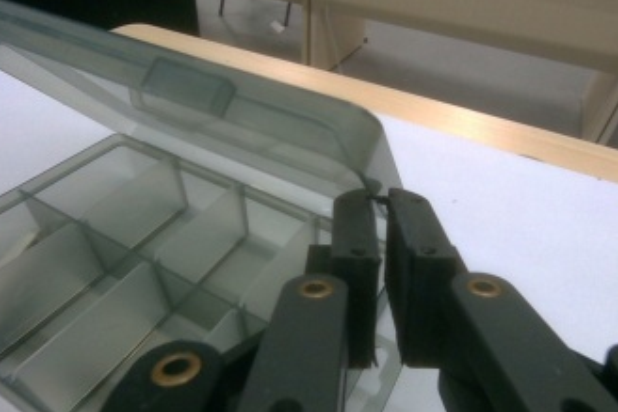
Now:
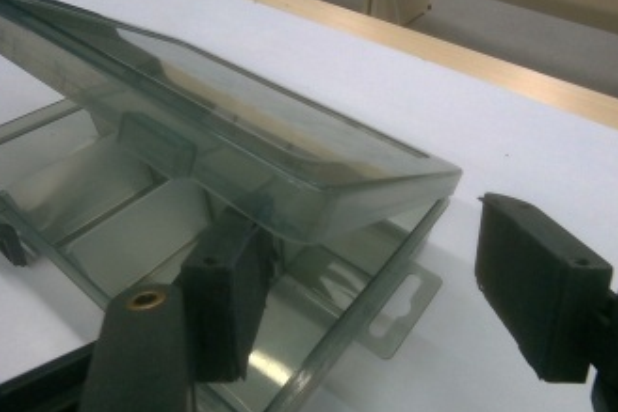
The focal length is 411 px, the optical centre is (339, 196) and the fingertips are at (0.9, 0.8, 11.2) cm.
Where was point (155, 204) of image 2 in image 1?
[123, 293]
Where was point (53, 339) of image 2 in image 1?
out of view
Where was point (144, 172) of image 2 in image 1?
[92, 261]
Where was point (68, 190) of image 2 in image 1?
[10, 298]
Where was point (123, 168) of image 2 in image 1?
[70, 261]
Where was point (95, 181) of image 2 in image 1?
[39, 282]
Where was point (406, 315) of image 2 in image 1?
[376, 393]
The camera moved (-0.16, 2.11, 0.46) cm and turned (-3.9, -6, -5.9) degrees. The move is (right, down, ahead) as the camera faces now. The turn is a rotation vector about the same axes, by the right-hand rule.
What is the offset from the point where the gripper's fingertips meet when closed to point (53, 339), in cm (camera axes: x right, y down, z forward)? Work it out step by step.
Match in image 1: out of view, so can't triangulate
Depth by eye ≈ 17.0 cm
Right of the camera ≈ -12.0 cm
Down from the camera ≈ 6.0 cm
From the fingertips = (right, down, depth) − fingertips = (-12.0, 6.0, 17.0) − (0.9, 0.8, 11.2) = (-12.9, 5.2, 5.8) cm
Would closing now pinch that exact spot? no
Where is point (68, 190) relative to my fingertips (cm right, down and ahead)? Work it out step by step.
Match in image 1: (10, 298)
Lens distortion: small
Without the rotation = (10, 298) rotated by (3.9, 6, 5.9) degrees = (72, 233)
Shift in y = 233 − 190 = 43 px
Pixels from centre = 233 − 196 = 37 px
Depth = (focal length × move down − pixels from centre × move ahead) / shift = (411 × 2.11 − 37 × 0.46) / 43 = (867.21 − 17.02) / 43 = 850.19 / 43 = 19.8 cm
Right of the camera = (x − centre x) × depth / focal length = (68 − 339) × 19.8 / 411 = -13.1 cm
Down from the camera = (y − centre y) × depth / focal length = (190 − 196) × 19.8 / 411 = -0.3 cm
From the fingertips = (right, down, depth) − fingertips = (-13.1, -0.3, 19.8) − (0.9, 0.8, 11.2) = (-14.0, -1.1, 8.6) cm
Would closing now pinch that exact spot? no
